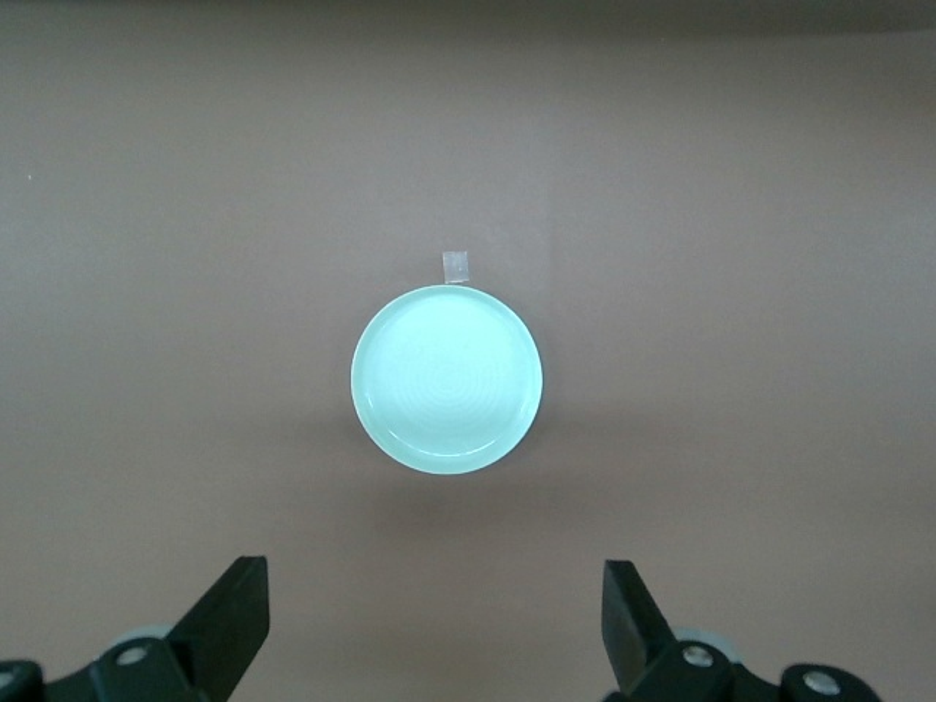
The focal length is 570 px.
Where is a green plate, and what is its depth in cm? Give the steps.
Position in the image: (446, 372)
Edge pixels: (351, 380), (541, 380)
Size in the image = 541 - 351 = 190 px
Physical size: about 18.6 cm
Depth = focal length * physical size / size in the image = 570 * 18.6 / 190 = 55.8 cm
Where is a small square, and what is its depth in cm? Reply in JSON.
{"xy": [454, 259], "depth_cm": 56.1}
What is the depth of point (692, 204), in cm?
55.4
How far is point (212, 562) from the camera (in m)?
0.587
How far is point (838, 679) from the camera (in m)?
0.094
